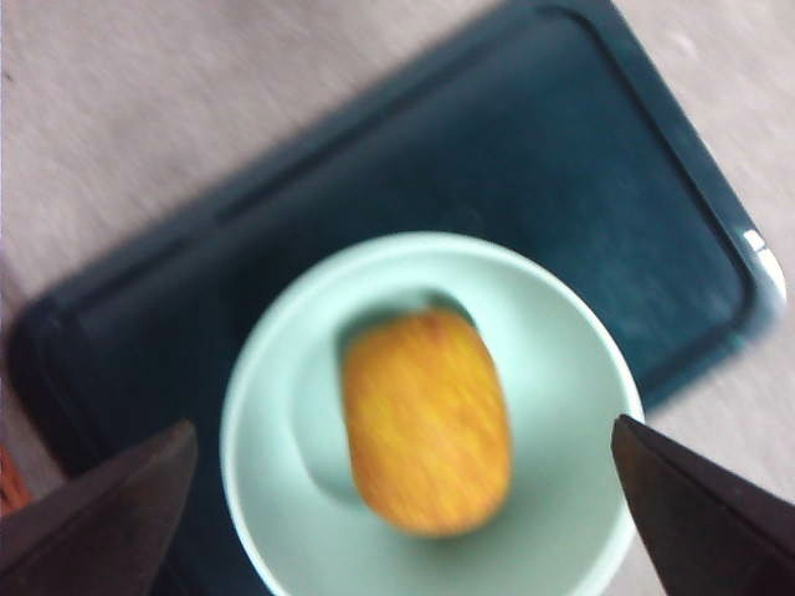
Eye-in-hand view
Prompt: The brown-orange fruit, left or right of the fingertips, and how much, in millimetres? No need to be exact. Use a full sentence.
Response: The lateral shift required before the jaws line up with the brown-orange fruit is 5 mm right.

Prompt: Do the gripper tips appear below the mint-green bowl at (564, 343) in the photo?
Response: Yes.

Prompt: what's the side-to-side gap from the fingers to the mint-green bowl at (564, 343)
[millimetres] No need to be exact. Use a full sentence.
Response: In the left-right direction, the mint-green bowl is displaced from the claw by 50 mm right.

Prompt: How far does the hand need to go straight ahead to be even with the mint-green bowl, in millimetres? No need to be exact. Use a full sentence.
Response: The remaining forward travel before the fingers are even with the mint-green bowl is 62 mm.

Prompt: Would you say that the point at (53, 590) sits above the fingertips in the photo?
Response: No.

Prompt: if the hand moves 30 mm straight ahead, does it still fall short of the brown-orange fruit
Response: yes

